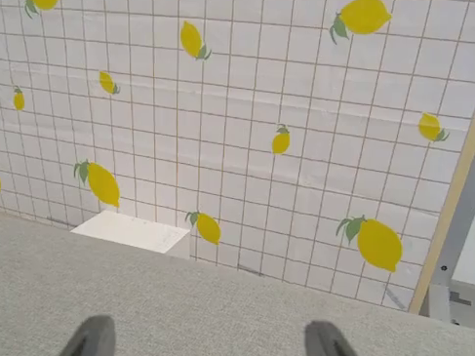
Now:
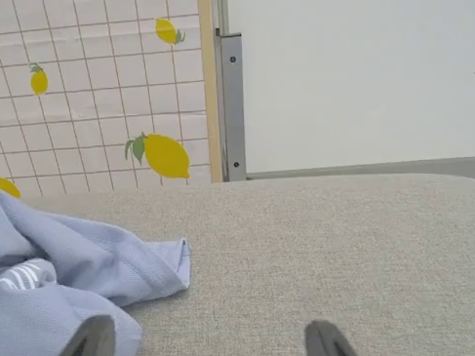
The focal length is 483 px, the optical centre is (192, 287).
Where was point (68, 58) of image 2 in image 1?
[318, 128]
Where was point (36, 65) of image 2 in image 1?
[284, 127]
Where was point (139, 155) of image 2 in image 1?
[351, 235]
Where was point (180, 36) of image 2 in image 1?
[443, 135]
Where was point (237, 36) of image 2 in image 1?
out of view
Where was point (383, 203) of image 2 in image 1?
out of view
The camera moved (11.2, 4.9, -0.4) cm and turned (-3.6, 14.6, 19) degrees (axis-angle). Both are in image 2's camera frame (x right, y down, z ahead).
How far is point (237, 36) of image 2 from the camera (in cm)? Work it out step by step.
Match in image 1: out of view, so can't triangulate
Estimated depth ~ 96.7 cm
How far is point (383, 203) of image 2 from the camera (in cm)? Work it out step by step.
Match in image 1: out of view, so can't triangulate
Estimated depth ~ 38.8 cm
